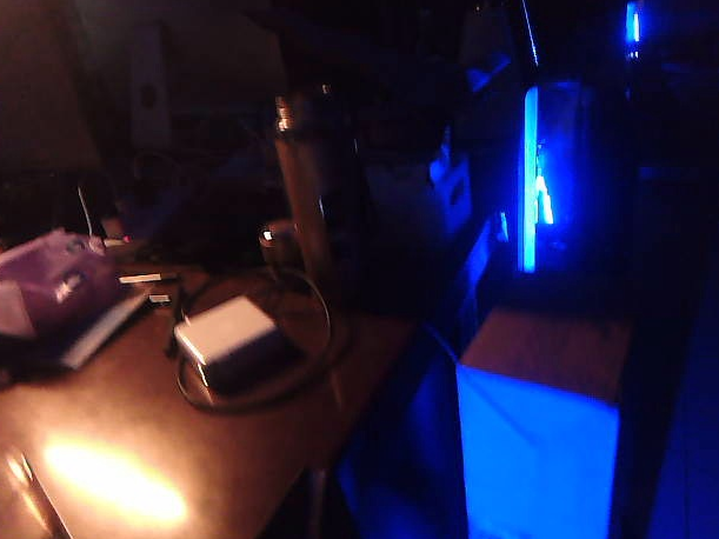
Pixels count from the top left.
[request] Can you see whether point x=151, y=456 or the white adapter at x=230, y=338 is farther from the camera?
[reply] The white adapter at x=230, y=338.
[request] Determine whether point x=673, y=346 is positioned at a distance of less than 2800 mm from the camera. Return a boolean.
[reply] True
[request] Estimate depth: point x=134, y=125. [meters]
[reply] 1.370 m.
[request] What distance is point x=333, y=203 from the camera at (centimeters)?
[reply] 53.5 cm.
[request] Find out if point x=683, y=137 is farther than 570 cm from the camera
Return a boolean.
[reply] False
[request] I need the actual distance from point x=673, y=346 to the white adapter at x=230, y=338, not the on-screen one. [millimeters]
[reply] 1637 mm.
